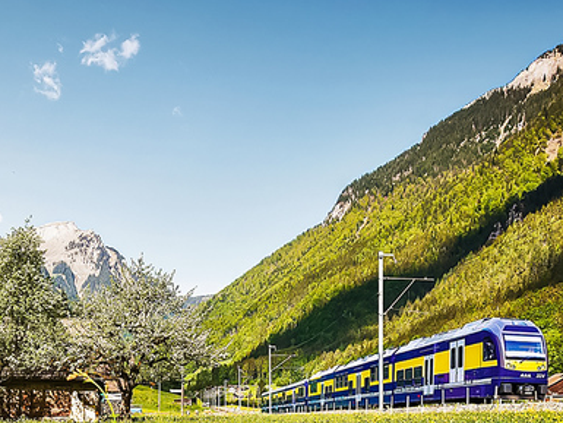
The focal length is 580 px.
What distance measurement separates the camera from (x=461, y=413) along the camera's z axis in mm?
15023

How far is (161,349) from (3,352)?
7942 mm

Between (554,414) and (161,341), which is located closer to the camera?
(554,414)

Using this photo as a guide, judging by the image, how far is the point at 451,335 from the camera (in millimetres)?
31378

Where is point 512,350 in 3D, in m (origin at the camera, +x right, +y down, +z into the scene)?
(10.35, 6.40, 27.19)

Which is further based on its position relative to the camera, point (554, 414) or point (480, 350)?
point (480, 350)

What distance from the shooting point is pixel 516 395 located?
2728cm

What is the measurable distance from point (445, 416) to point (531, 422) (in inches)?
147

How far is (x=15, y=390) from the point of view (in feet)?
85.8

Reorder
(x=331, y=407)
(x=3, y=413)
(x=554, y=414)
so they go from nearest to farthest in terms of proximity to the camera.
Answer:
(x=554, y=414) < (x=3, y=413) < (x=331, y=407)

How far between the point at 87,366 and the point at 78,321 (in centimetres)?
261

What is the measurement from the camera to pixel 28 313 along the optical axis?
27.7m

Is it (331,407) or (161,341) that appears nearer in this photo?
(161,341)

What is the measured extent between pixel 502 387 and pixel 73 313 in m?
21.1

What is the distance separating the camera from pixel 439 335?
33.8m

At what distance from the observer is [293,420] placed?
52.0ft

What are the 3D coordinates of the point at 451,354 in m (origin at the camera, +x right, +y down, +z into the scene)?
(8.73, 7.60, 30.95)

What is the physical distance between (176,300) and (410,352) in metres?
15.4

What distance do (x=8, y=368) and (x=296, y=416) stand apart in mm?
16165

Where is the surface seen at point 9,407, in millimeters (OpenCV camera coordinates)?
(-13109, 9464, 25964)

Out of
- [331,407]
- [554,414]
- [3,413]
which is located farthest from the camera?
[331,407]

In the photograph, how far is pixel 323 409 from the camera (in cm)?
5178

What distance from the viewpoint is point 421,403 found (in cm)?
3244
